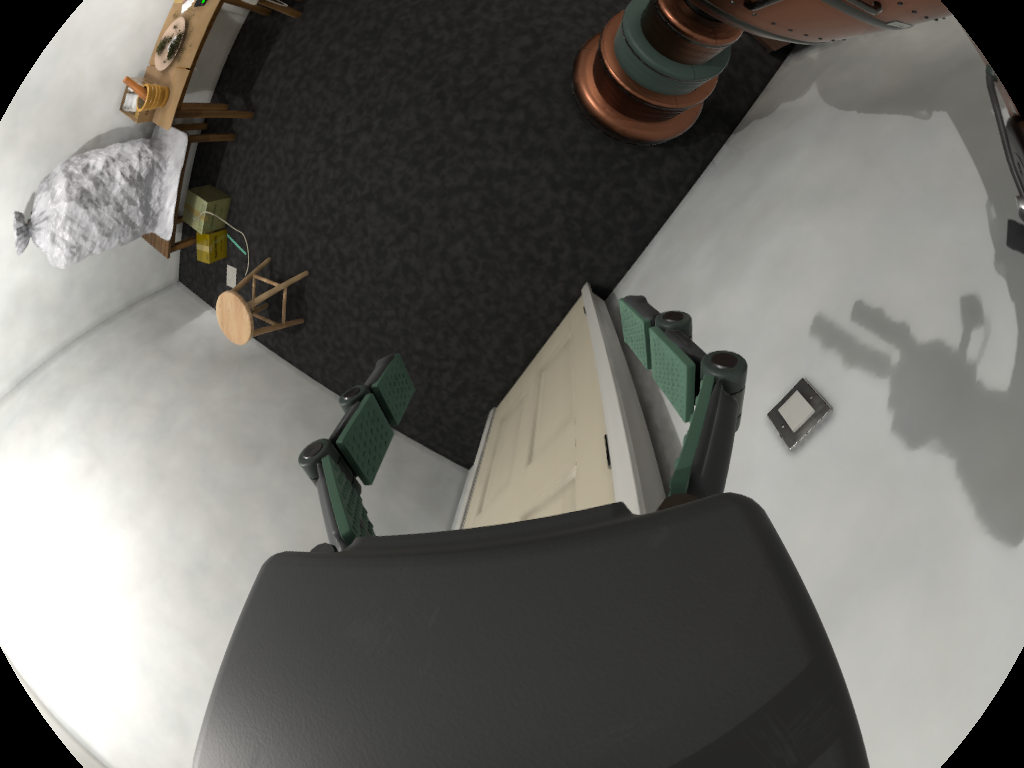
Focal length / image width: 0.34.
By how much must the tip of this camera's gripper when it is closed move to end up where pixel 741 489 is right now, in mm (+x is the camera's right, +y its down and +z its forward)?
(346, 174, 256)

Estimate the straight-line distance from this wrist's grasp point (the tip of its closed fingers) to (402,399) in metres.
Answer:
0.06

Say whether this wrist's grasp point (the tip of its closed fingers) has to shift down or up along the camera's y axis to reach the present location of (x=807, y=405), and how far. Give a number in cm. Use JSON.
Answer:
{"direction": "down", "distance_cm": 4.5}

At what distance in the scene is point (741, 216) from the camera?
0.75 m

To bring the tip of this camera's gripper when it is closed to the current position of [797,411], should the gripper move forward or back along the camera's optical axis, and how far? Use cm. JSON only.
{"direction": "forward", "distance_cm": 20.7}

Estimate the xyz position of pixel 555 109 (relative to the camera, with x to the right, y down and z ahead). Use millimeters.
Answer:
(179, -1132, 1110)

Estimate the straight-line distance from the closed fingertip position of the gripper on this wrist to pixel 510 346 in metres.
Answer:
1.56

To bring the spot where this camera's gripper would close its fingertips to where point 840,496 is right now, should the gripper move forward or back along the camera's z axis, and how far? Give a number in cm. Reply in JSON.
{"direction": "forward", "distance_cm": 9.7}

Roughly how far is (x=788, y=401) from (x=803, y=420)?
0.169ft

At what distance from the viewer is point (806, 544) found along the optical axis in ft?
0.92

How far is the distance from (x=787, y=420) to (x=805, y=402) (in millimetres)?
38

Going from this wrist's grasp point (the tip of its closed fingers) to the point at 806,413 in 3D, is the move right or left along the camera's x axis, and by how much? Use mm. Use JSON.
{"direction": "right", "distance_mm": 408}

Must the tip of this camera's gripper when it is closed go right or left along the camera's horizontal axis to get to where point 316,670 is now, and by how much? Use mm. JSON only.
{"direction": "left", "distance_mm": 26}

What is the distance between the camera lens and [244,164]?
128.7 cm

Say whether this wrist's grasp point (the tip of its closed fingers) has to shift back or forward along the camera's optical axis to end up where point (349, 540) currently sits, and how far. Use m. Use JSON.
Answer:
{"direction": "back", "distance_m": 0.092}

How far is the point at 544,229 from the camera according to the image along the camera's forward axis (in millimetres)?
1399

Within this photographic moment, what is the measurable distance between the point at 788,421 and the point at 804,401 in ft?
0.13

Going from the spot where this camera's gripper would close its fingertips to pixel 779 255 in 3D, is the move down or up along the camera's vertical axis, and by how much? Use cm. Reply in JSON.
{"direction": "up", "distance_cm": 26.1}

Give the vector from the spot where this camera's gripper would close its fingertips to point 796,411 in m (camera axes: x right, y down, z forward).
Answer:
(0.408, 0.055, 0.210)

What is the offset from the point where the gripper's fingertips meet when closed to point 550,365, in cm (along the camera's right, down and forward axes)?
(15.6, -6.0, 122.2)
